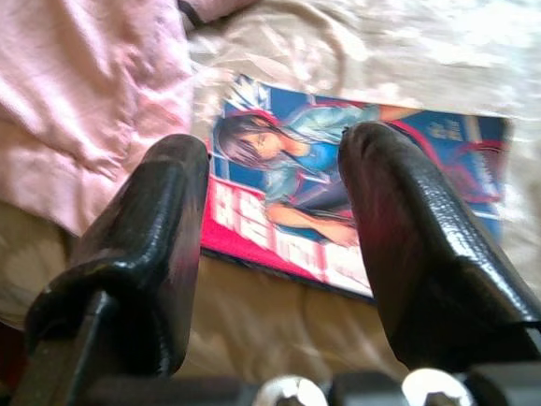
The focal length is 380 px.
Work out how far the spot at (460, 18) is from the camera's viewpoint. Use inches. 14.1 inches.
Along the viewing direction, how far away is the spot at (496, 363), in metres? 0.064 metres.
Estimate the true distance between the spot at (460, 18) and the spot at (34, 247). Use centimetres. 42.7 centimetres.
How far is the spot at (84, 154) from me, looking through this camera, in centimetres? 26.5 centimetres.
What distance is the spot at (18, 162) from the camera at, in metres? 0.268 metres.
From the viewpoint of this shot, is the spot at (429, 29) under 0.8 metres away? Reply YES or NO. YES.
